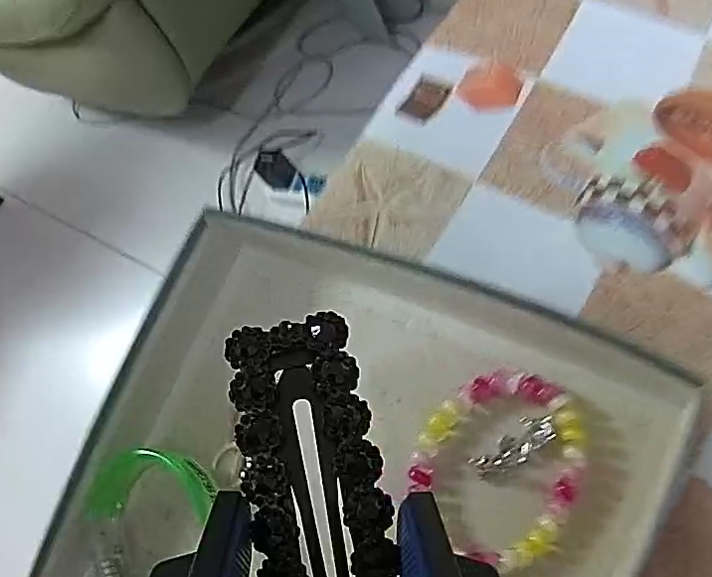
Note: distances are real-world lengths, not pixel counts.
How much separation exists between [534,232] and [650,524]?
125 mm

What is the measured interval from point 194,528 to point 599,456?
0.542 feet

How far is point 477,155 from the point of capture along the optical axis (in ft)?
0.869

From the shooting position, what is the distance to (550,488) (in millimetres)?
199

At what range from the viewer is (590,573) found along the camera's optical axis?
182mm

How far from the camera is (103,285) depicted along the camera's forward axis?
111.5 centimetres

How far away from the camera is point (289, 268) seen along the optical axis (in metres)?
0.271

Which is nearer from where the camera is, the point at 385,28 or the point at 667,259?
the point at 667,259

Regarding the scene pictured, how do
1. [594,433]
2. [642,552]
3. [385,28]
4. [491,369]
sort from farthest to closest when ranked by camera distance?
[385,28] > [491,369] > [594,433] > [642,552]

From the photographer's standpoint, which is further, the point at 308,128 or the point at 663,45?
the point at 308,128

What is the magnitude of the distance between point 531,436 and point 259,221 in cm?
13.6

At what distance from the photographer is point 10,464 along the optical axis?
1052 millimetres

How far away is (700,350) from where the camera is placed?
20.1 centimetres

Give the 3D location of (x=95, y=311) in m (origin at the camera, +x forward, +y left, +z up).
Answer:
(1.099, 0.496, -0.036)

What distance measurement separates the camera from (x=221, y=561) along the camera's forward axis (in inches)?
3.50

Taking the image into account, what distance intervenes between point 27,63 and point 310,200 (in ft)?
2.219

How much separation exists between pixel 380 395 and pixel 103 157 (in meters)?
1.227

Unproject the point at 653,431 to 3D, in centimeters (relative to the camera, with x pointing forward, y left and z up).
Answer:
(19.3, -10.6, -4.8)

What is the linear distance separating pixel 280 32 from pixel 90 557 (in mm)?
1165

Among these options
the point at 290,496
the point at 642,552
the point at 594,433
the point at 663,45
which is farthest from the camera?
the point at 663,45

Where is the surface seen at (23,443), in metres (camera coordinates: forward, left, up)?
(1.056, 0.659, -0.295)

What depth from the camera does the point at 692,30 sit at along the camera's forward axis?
0.249m

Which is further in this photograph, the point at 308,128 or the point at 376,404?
the point at 308,128
